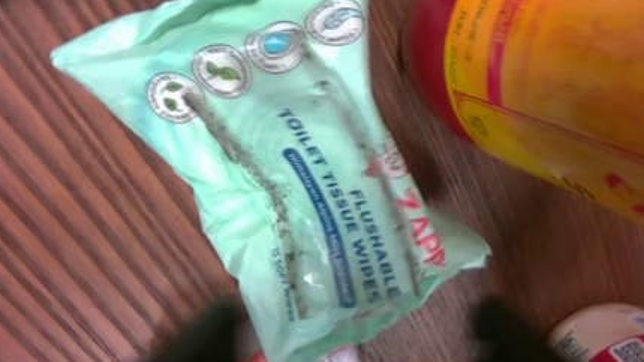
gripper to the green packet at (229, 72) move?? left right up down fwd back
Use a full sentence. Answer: In gripper coordinates, the offset from the fingertips to the green packet at (229, 72) is 3.1 cm left, 3.7 cm up and 4.2 cm forward.
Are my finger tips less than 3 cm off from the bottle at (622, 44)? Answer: no
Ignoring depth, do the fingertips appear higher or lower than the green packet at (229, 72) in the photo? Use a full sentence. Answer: The fingertips are lower in the photo.
